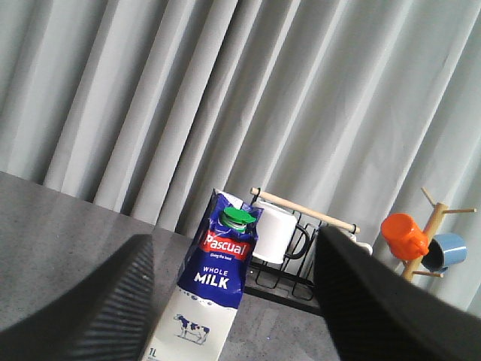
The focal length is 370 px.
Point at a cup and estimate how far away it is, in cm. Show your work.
Pixel: (448, 250)
Endpoints: (422, 263), (463, 240)
Apparent size = √((463 - 422)² + (263 - 240)²) = 47 px
True size ≈ 10.2 cm
Distance = focal length × true size / apparent size = 370 × 10.2 / 47 = 80.3 cm
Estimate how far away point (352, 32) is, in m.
0.83
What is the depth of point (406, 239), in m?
0.74
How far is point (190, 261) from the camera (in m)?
0.37
